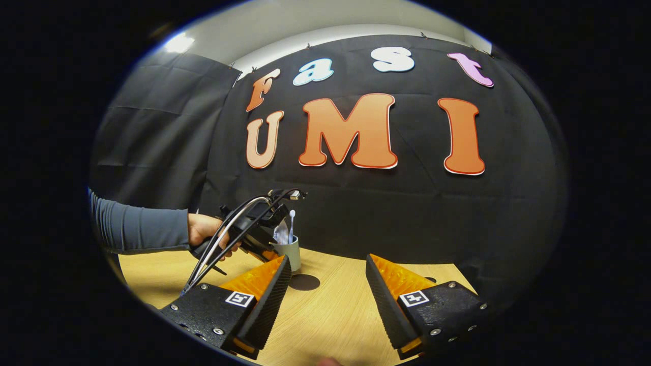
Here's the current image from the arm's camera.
**Question:** Give the depth of the spot at pixel (428, 237) relative to the camera. Give it in inches. Just the number.
**Answer:** 16.8

**Question:** Give the depth of the spot at pixel (317, 130) relative to the camera. Give it in inches. Just the number.
**Answer:** 22.4

**Question:** Give the depth of the spot at pixel (281, 90) relative to the camera. Give it in inches. Just the number.
**Answer:** 26.3

**Question:** Give the depth of the spot at pixel (304, 190) relative to the camera. Give it in inches. Just the number.
**Answer:** 24.0

**Question:** Give the depth of the spot at pixel (296, 272) relative to the camera. Give it in inches. Just the number.
**Answer:** 16.6

**Question:** Give the depth of the spot at pixel (382, 201) relative to the camera. Give it in inches. Just the number.
**Answer:** 19.2

**Question:** how about the spot at pixel (239, 84), is it farther than 20 inches from the camera
**Answer:** Yes.

